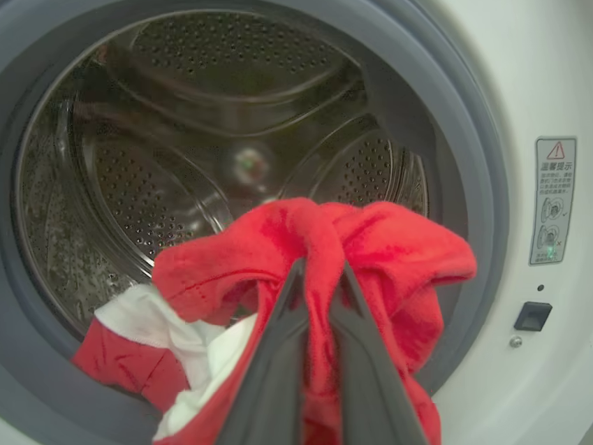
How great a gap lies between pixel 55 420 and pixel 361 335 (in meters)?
0.24

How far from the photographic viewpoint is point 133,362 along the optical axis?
0.27 meters

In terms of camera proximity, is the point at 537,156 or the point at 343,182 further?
the point at 343,182

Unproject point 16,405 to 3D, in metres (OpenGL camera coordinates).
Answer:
(-0.168, -0.110, -0.210)

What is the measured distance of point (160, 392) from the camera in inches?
10.52

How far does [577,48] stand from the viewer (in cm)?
15.1

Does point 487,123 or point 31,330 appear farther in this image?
point 31,330

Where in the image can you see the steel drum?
[186, 121]

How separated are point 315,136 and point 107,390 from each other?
339 millimetres

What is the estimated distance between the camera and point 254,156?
1.458ft

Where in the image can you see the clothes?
[320,246]

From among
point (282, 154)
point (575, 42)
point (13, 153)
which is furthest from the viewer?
point (282, 154)

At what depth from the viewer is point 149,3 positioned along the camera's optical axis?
13.9cm

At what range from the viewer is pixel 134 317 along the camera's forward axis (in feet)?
0.91

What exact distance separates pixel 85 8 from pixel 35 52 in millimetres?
35

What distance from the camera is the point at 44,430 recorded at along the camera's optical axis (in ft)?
0.72

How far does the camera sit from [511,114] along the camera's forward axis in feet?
0.55

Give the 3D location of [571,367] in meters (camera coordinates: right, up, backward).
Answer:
(0.189, -0.100, -0.220)

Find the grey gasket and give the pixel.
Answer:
[473, 176]

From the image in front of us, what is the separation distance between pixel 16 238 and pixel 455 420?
329 millimetres
